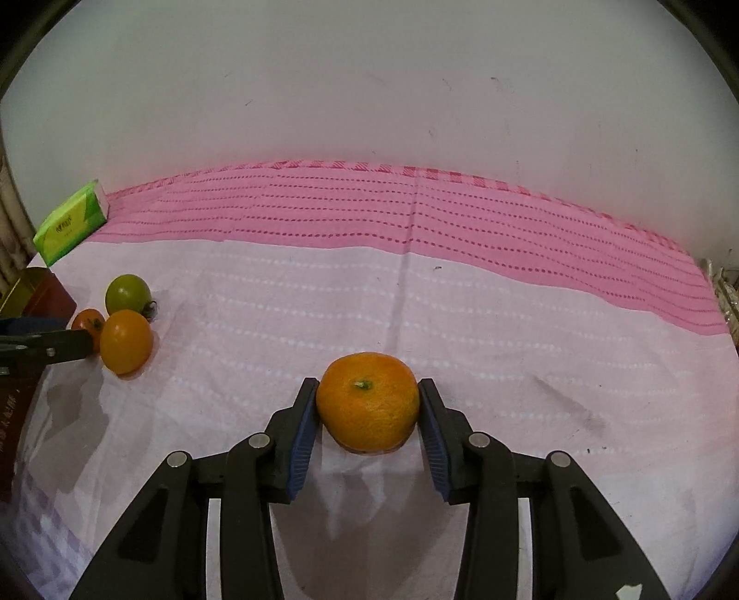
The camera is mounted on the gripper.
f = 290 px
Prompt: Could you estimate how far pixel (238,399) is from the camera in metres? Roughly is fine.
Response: 0.12

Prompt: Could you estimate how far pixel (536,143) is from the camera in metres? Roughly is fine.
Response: 0.23

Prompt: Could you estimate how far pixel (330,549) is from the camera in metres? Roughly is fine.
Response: 0.08

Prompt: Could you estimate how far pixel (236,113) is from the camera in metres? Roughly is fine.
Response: 0.25

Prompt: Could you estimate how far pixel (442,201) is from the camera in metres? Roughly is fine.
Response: 0.23

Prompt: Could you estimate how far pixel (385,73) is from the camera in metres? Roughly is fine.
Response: 0.21

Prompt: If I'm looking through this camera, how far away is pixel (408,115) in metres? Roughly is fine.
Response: 0.24

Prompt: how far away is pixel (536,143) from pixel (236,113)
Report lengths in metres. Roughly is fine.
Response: 0.34

